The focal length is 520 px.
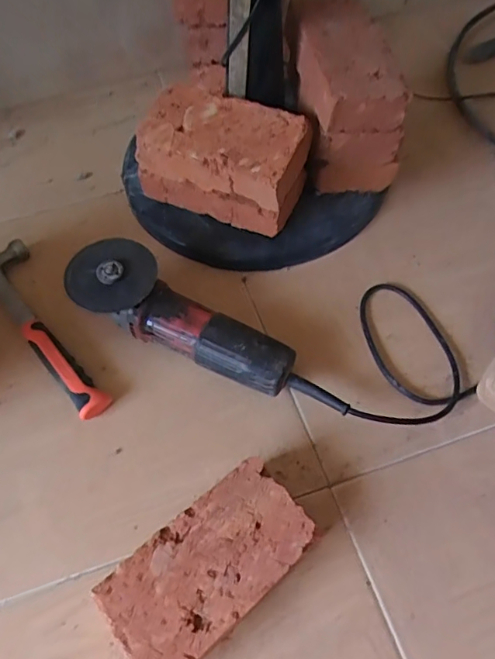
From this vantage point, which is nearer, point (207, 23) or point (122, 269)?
point (122, 269)

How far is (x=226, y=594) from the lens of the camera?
1.463 feet

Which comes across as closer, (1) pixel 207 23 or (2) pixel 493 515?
(2) pixel 493 515

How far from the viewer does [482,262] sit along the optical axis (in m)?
0.685

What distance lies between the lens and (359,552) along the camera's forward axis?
0.505 meters

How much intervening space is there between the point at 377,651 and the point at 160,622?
7.60 inches

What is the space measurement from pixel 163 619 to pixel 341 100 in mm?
529

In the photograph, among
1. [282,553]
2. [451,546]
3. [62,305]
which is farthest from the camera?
[62,305]

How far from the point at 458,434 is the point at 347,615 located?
0.217 m

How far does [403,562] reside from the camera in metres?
0.501

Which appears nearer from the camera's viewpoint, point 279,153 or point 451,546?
point 451,546

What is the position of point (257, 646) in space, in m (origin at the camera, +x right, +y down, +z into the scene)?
(0.009, 0.281, 0.461)

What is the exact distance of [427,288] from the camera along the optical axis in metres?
0.658

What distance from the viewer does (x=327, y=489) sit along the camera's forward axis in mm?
537

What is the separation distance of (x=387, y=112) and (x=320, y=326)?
0.837 ft

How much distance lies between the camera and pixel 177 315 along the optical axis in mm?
570

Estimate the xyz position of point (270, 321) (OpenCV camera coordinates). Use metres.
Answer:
(0.029, -0.010, 0.651)

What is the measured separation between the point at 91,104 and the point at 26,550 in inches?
26.49

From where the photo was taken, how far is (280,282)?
67.0 centimetres

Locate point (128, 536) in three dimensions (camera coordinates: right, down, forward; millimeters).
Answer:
(-119, 207, 523)

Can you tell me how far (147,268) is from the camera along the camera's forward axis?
576mm

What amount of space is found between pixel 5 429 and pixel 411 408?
45.0 centimetres

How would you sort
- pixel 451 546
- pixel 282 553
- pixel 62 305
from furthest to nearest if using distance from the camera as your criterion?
pixel 62 305 > pixel 451 546 > pixel 282 553
